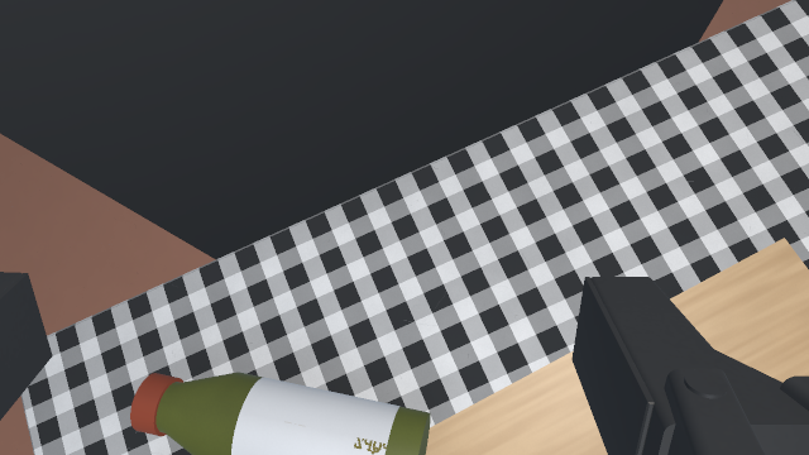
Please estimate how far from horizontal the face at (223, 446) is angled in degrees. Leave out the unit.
25
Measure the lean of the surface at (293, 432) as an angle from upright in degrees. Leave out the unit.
83
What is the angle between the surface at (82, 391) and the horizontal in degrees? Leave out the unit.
0
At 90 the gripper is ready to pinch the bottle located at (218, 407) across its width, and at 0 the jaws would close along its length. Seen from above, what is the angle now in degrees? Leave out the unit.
11
